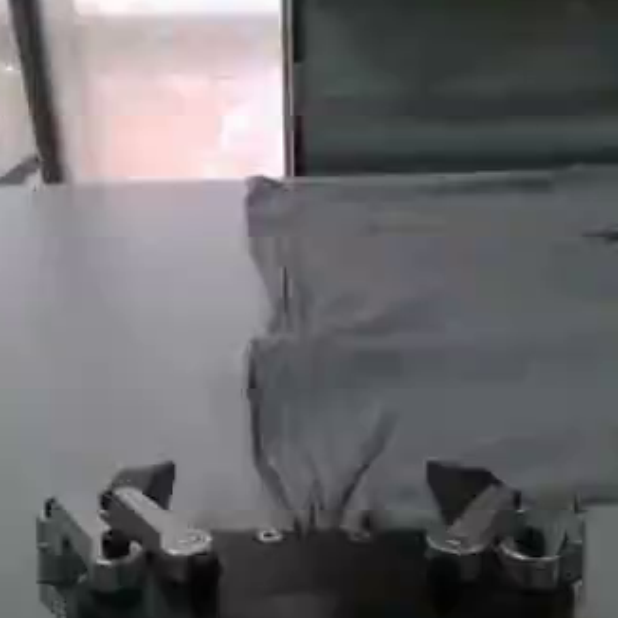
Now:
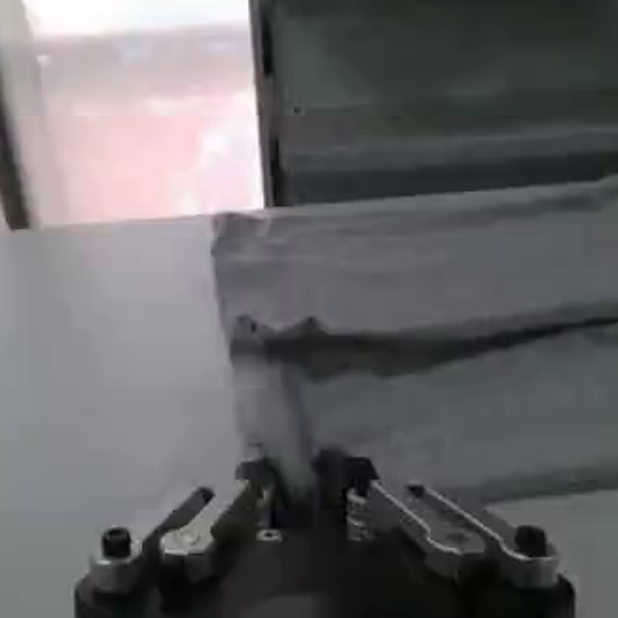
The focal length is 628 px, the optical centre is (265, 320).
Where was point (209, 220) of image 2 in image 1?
[243, 181]
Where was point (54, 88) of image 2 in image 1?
[95, 63]
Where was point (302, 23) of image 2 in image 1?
[328, 15]
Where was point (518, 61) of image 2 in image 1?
[528, 60]
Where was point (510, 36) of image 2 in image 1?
[522, 36]
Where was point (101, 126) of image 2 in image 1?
[136, 99]
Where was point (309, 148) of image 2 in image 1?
[329, 131]
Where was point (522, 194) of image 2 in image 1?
[497, 175]
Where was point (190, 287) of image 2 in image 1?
[230, 229]
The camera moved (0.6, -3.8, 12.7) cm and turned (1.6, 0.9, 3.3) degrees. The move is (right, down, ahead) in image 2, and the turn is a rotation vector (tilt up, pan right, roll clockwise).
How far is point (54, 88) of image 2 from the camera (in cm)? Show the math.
Same point in image 1: (95, 63)
Lens distortion: small
Without the rotation = (95, 63) rotated by (-1.6, -0.9, -3.3) degrees = (72, 93)
Shift in x = 72 − 54 = 18 px
Pixels from centre = 72 − 265 = -193 px
Depth = (focal length × move right − pixels from centre × move ahead) ÷ shift = (628 × 0.6 − (-193) × 12.7) ÷ 18 = (376.8 − (-2451.1)) ÷ 18 = 2827.9 ÷ 18 = 157.1 cm
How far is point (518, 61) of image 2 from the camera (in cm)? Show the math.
Same point in image 1: (528, 60)
Lens distortion: small
Without the rotation = (528, 60) rotated by (-1.6, -0.9, -3.3) degrees = (499, 68)
Shift in x = 499 − 518 = -19 px
Pixels from centre = 499 − 265 = 234 px
Depth = (focal length × move right − pixels from centre × move ahead) ÷ shift = (628 × 0.6 − 234 × 12.7) ÷ (-19) = (376.8 − 2971.8) ÷ (-19) = -2595 ÷ (-19) = 136.6 cm
